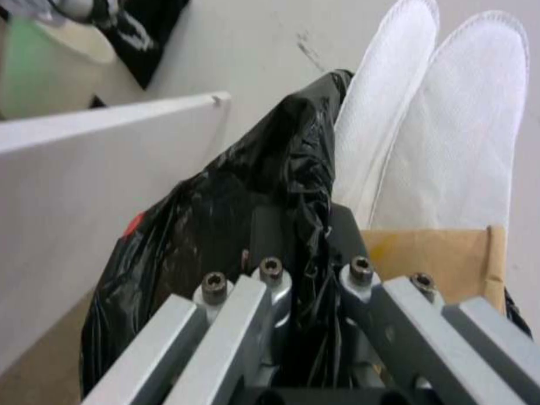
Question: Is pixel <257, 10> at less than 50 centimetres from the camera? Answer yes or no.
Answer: No

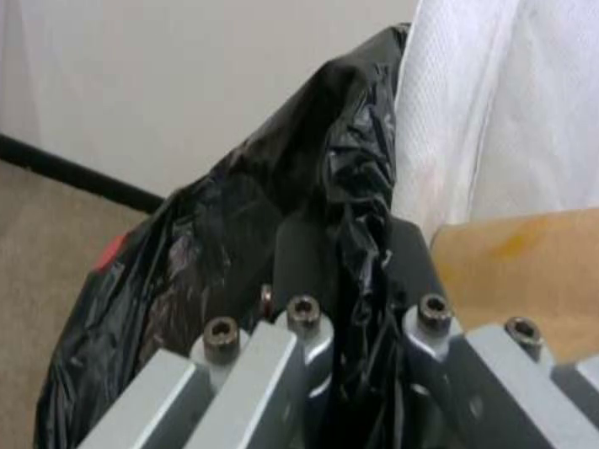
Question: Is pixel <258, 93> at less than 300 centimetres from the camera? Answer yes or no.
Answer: Yes

